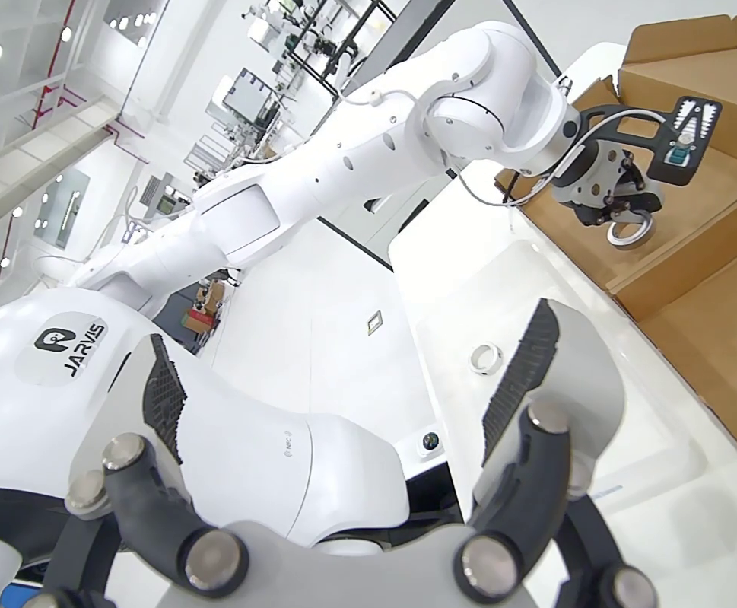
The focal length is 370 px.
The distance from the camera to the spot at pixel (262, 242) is 0.450 m.
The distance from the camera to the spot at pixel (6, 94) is 4.082 m.
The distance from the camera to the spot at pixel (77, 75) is 4.991 m.
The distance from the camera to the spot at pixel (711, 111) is 0.286 m.
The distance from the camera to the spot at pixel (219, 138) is 5.006 m.
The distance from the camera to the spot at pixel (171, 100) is 5.097 m.
